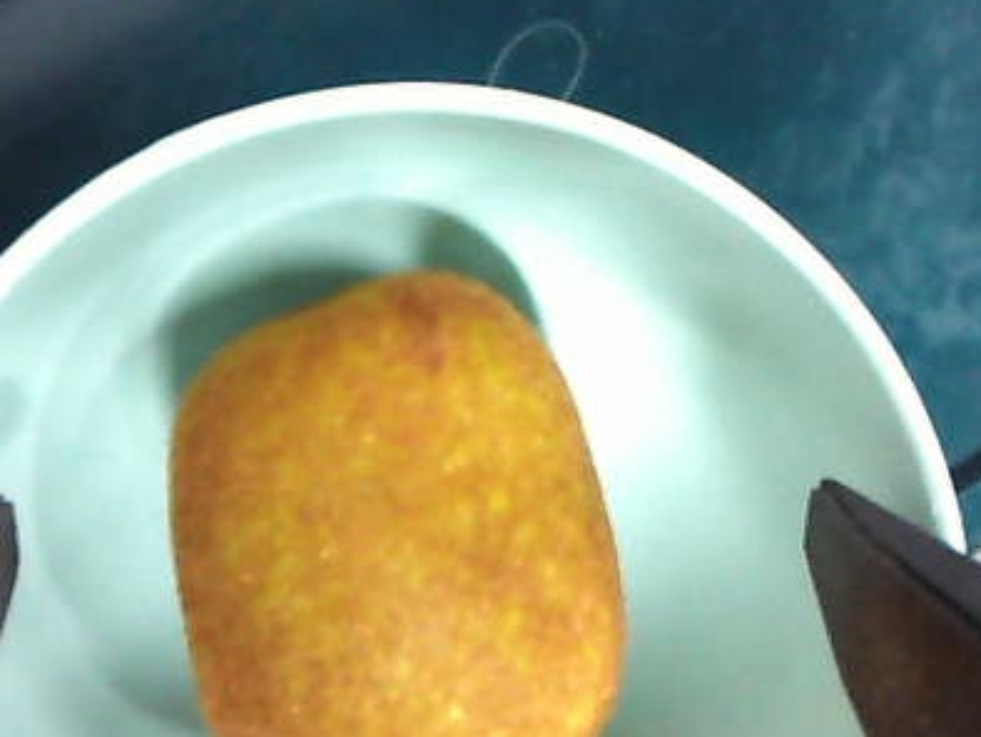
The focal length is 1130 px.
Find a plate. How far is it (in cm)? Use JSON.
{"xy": [733, 377], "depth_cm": 16.3}
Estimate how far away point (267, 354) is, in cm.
14.3
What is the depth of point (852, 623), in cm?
11.1
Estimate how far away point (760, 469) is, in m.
0.164
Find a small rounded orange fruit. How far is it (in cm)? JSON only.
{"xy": [394, 544], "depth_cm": 13.0}
